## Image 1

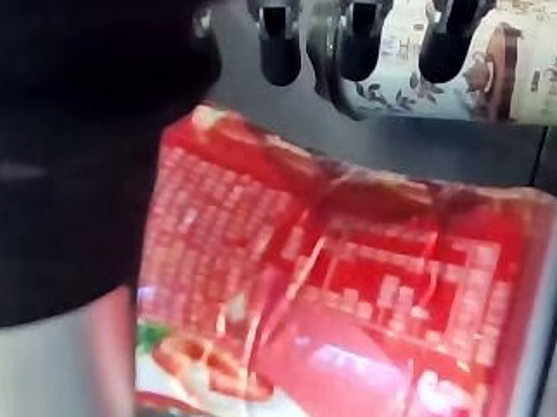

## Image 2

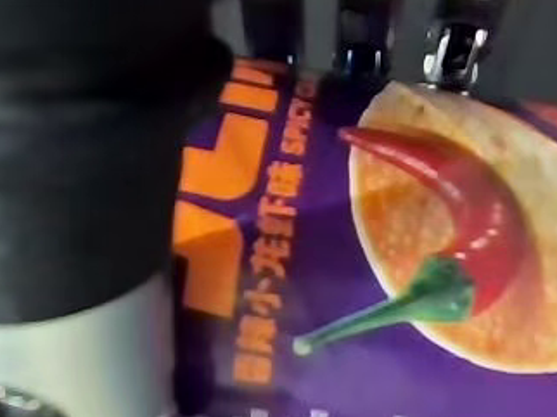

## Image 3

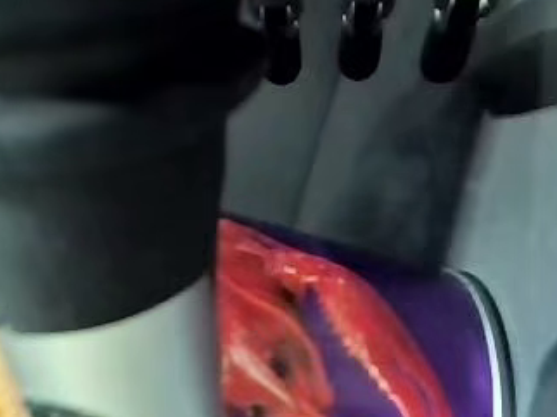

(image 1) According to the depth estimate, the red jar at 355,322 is 9 cm from the camera.
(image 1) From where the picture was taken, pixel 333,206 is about 10 cm away.
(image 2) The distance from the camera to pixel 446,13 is 12 cm.
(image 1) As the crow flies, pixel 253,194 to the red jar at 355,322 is 3 cm.
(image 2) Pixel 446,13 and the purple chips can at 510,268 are 7 cm apart.
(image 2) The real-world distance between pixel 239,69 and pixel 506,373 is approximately 7 cm.
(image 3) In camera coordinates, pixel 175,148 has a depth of 6 cm.
